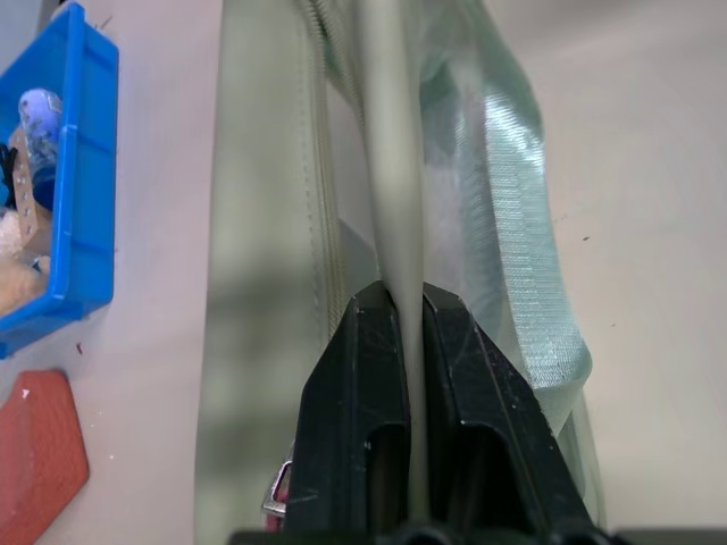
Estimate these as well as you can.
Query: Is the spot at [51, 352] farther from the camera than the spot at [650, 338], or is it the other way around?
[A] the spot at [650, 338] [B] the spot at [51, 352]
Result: [B]
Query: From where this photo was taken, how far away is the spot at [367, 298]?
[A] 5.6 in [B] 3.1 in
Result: [B]
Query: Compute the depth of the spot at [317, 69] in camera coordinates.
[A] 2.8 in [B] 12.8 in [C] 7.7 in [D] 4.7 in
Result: [D]
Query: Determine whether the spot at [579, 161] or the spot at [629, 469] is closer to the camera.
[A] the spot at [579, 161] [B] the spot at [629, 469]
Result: [B]
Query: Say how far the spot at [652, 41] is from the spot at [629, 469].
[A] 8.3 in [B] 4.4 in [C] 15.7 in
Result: [A]
